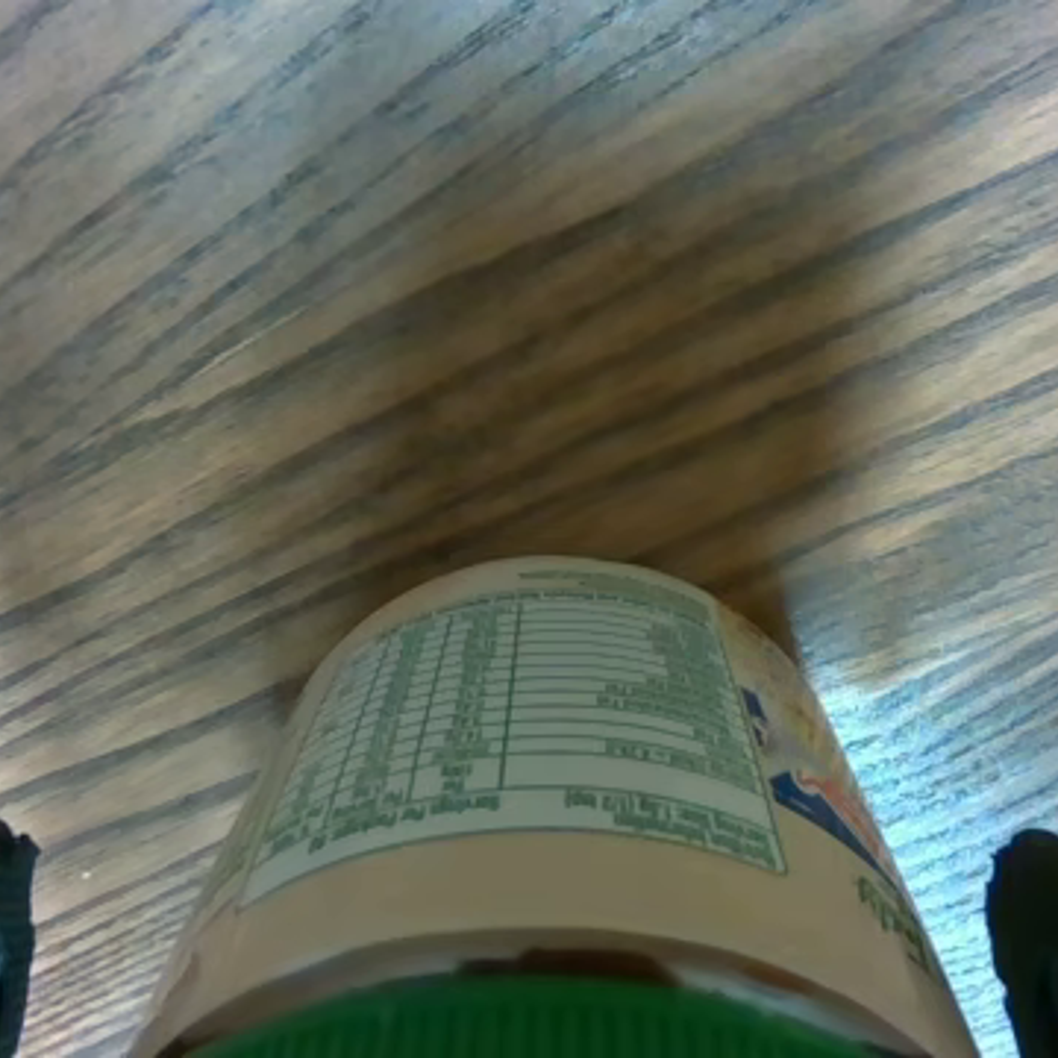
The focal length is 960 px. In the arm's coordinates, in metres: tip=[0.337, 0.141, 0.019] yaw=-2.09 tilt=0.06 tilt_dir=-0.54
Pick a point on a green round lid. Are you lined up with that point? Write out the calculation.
Green round lid: pixel (436, 1015)
Going straight down, the gripper lands at: (535, 728)
Offset right in the picture ≈ -0.006 m
Offset up in the picture ≈ 0.018 m (as if seen from straight overhead; perspective puts the point's pixel below the landing spot)
Picture right, in the arm's axes = (cos(yaw), sin(yaw)) = (cos(-2.09), sin(-2.09)) = (-0.496, -0.868)
Picture up, in the arm's axes = (-sin(yaw), cos(yaw)) = (0.868, -0.496)
Move = offset right × picture right + offset up × picture up = -0.006 × (-0.496, -0.868) + 0.018 × (0.868, -0.496) = (0.019, -0.004) m
New position = tip + move = (0.337, 0.141) + (0.019, -0.004) = (0.356, 0.137) m
Length of the move = √(0.019² + (-0.004)²) = 0.019 m
Lined up (within 0.02 m)? 0.019 < 0.02, so yes
